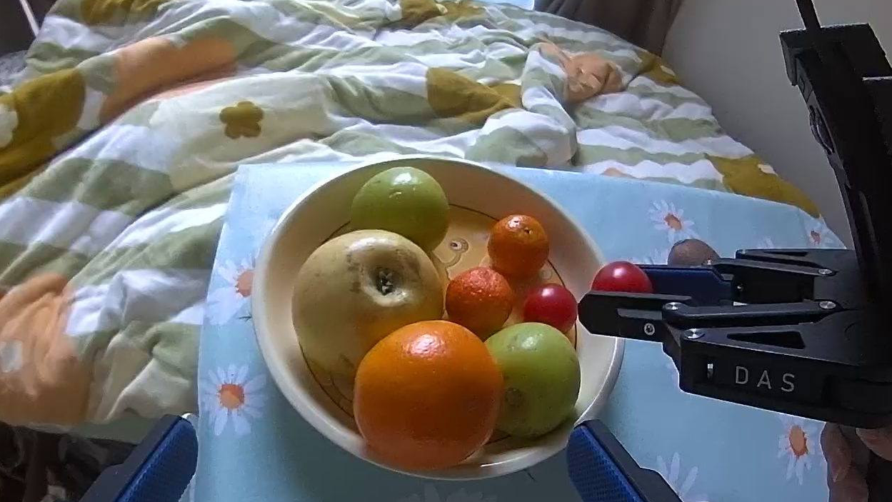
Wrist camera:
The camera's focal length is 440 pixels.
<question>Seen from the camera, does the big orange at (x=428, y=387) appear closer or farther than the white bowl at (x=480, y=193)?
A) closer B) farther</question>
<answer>A</answer>
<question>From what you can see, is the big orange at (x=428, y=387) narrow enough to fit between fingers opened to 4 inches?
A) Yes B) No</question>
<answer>A</answer>
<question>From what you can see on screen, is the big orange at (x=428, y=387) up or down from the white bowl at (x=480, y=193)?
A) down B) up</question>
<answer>A</answer>
